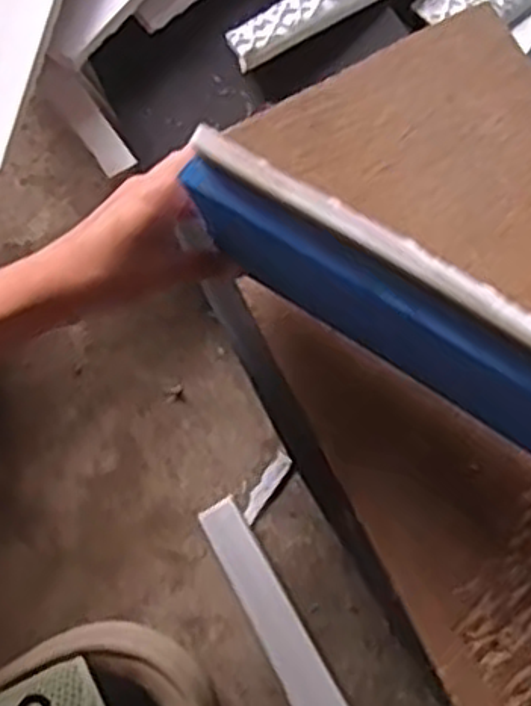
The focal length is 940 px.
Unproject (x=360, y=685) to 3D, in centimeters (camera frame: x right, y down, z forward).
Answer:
(5.5, 19.0, 58.7)

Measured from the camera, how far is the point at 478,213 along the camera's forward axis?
551 millimetres

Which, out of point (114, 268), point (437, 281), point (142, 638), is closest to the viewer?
point (437, 281)

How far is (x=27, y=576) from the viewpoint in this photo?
0.611 metres

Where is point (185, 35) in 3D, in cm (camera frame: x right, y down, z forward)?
(-5.3, -20.7, 59.1)

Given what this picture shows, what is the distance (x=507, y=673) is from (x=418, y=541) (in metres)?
0.075

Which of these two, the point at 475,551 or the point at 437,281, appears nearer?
the point at 437,281

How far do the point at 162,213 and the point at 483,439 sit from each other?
21.7 cm

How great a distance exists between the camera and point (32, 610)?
60.9 cm

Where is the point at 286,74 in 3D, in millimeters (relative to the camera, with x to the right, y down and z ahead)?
(14, -178, 582)

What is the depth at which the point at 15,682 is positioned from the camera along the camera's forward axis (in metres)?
0.573

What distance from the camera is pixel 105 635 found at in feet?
1.885

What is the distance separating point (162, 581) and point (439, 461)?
0.639 ft

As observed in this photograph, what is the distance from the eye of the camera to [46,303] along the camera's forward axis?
0.432 metres

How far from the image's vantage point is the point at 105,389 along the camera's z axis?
2.076ft

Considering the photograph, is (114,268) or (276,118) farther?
(276,118)

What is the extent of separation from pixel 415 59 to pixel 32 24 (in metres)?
0.238

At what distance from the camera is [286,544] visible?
603 millimetres

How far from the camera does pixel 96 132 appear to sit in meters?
0.581

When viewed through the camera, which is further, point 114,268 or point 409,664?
point 409,664

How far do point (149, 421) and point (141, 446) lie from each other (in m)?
0.017

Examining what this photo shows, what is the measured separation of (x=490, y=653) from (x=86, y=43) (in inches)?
16.38

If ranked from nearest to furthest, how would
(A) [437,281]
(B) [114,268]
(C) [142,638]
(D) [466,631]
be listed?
(A) [437,281]
(B) [114,268]
(D) [466,631]
(C) [142,638]
